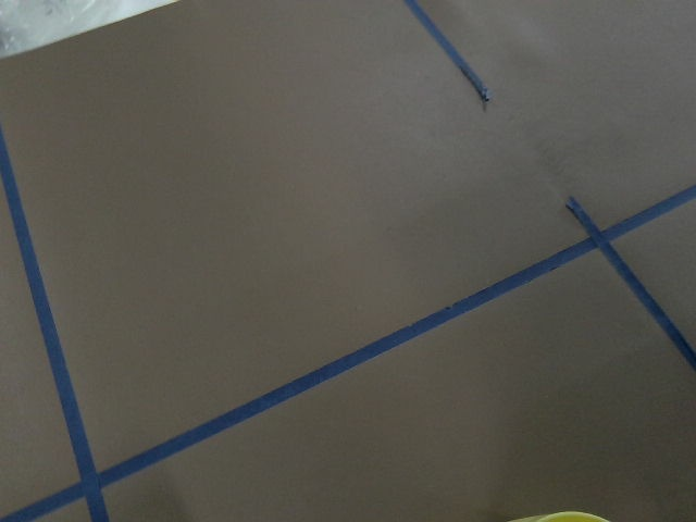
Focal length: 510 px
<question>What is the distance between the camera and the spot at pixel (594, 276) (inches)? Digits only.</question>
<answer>14.9</answer>
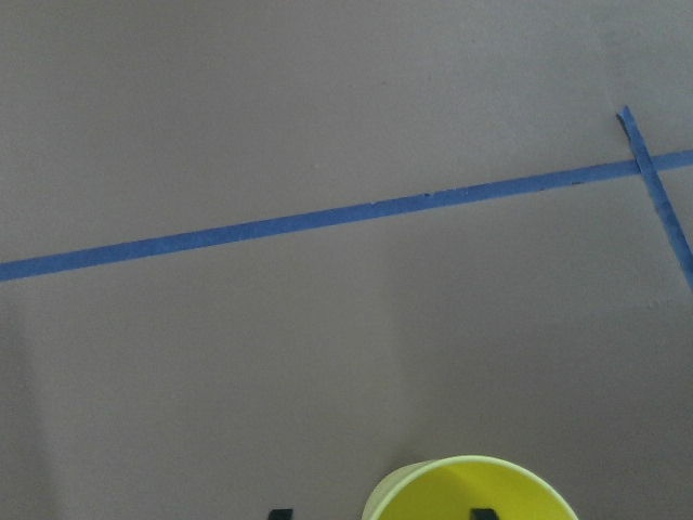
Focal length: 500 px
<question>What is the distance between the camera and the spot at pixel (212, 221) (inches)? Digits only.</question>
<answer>10.6</answer>
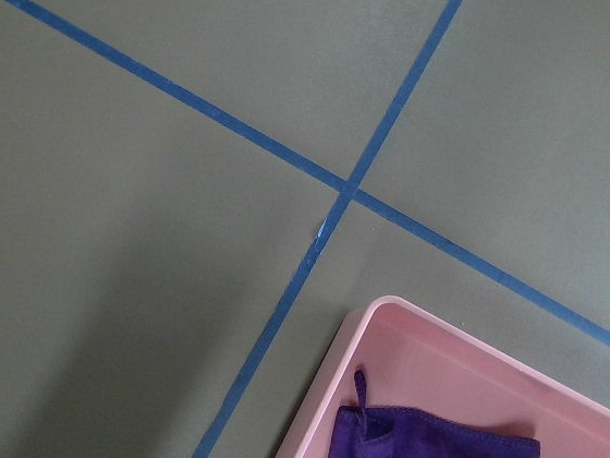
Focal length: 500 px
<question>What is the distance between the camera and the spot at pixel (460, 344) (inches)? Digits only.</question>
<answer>12.8</answer>
